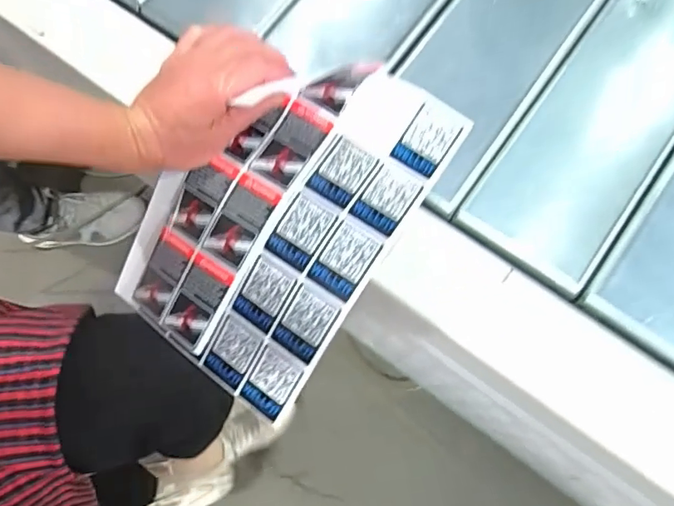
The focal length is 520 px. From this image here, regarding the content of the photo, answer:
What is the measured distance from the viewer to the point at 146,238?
40.7cm

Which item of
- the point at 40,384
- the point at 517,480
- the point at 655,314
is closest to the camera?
the point at 655,314

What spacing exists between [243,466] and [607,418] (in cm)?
81.2

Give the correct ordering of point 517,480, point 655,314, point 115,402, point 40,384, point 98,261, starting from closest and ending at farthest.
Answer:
1. point 655,314
2. point 40,384
3. point 115,402
4. point 517,480
5. point 98,261

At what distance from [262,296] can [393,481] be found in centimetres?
86.0

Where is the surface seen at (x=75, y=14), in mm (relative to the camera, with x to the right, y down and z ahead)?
(-211, -192, 413)

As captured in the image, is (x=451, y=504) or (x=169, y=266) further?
(x=451, y=504)

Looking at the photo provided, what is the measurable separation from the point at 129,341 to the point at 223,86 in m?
0.296

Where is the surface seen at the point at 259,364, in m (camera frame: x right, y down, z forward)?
(-0.056, 0.081, 0.376)

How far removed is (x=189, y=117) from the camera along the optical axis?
340 mm

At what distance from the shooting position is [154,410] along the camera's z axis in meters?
0.530

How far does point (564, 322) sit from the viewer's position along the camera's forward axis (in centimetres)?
34.1

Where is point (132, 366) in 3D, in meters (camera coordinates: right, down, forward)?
(-0.205, 0.114, 0.516)

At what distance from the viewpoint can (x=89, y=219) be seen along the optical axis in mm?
1083

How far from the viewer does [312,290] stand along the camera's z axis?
0.357 metres

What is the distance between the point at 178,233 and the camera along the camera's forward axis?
382 millimetres

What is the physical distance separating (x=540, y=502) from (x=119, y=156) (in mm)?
1042

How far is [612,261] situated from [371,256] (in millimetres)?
163

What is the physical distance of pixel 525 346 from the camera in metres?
0.338

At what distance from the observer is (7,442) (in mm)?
382

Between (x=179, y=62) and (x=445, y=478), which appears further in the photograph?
(x=445, y=478)

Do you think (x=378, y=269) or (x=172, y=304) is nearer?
(x=378, y=269)

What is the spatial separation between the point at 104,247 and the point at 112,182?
152 mm
